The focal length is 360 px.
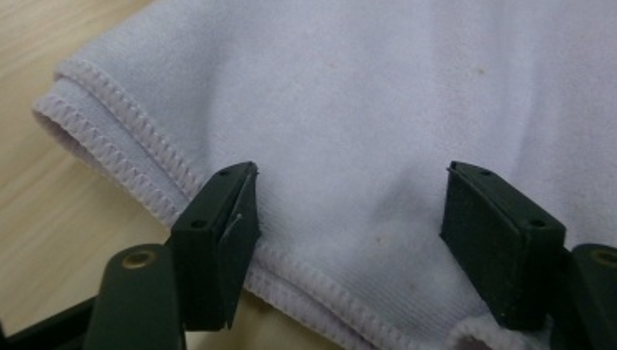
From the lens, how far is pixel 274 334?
10.0cm

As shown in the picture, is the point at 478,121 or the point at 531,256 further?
the point at 478,121

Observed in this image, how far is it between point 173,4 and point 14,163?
73mm

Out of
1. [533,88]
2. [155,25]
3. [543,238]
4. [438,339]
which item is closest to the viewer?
[543,238]

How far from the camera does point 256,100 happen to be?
0.390 feet

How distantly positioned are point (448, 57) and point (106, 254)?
5.80 inches

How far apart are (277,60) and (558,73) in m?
0.125

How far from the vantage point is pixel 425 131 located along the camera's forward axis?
0.122 m

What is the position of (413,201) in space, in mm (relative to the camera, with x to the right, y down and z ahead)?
(30, 8, 103)

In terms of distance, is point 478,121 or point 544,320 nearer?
point 544,320

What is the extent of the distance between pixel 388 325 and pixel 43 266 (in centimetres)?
9.8

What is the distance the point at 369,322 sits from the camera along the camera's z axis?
0.085 metres

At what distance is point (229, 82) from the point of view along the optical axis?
0.121 m

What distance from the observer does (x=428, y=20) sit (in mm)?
164

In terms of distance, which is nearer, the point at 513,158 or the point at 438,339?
the point at 438,339

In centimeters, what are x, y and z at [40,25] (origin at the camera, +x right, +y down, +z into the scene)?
(-10.7, -6.0, 14.4)

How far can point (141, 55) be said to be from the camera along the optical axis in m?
0.102

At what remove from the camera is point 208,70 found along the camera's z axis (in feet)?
0.385

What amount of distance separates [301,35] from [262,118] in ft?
0.163

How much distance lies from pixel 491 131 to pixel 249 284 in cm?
9.9

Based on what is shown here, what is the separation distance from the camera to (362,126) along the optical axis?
11.9 centimetres

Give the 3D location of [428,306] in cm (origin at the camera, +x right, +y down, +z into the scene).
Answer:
(2.9, 3.2, 8.7)

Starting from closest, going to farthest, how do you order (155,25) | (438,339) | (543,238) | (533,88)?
(543,238) < (438,339) < (155,25) < (533,88)
